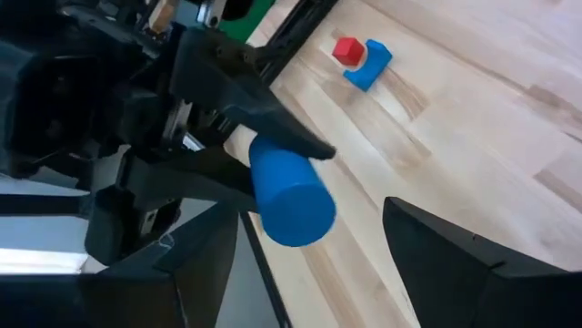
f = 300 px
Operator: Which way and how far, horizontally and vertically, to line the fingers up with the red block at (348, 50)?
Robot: right 74 millimeters, up 57 millimeters
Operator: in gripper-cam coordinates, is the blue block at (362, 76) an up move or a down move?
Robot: up
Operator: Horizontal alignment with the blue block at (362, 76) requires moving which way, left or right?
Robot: right
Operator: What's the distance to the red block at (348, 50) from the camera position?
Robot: 422 millimeters
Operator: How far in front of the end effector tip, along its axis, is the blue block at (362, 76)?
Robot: 323 millimeters
